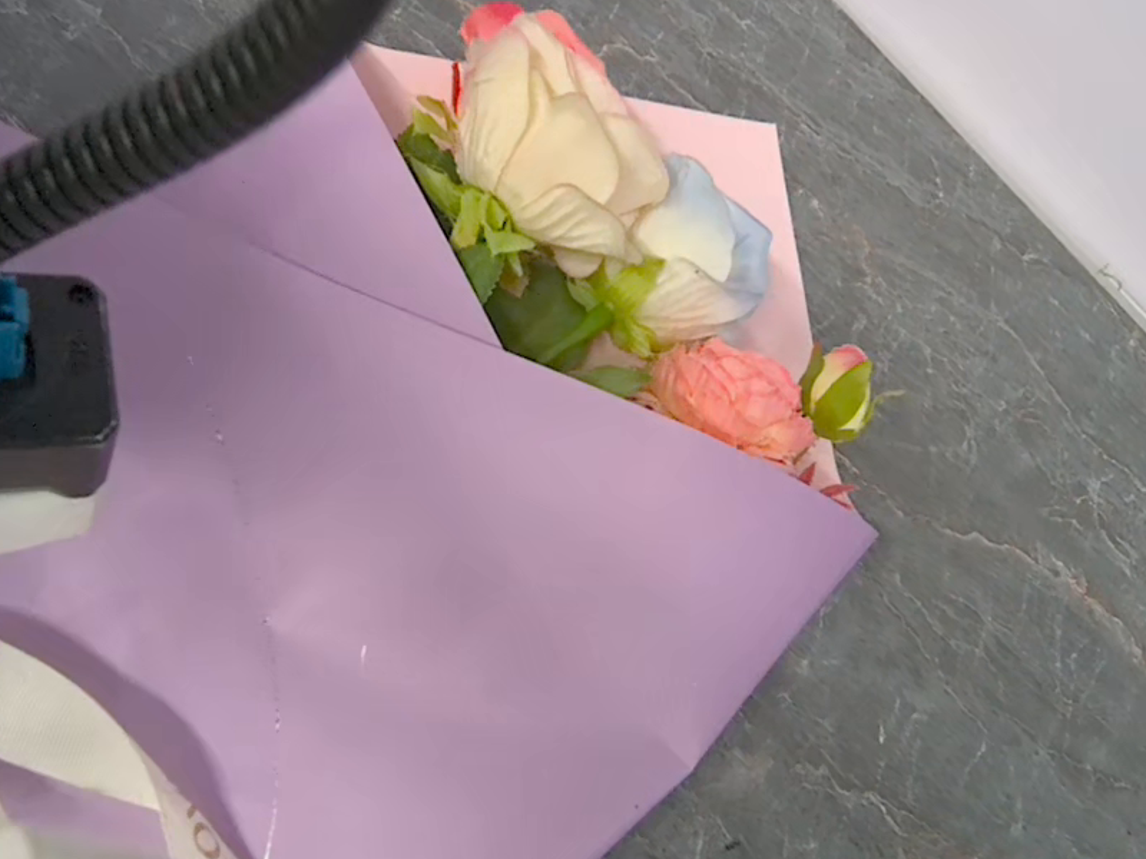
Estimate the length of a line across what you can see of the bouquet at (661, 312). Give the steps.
True size ≈ 20.4 cm
Edges: (450, 96), (847, 503)
Apparent size = √((847 - 450)² + (503 - 96)²) = 569 px
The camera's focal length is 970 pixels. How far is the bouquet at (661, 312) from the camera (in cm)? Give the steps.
Depth = focal length · true size / apparent size = 970 · 20.4 / 569 = 34.8 cm
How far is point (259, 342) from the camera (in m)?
0.290
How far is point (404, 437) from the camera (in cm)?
30.3
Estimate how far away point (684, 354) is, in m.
0.331
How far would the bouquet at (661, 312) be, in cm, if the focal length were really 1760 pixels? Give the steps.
Depth = focal length · true size / apparent size = 1760 · 20.4 / 569 = 63.1 cm
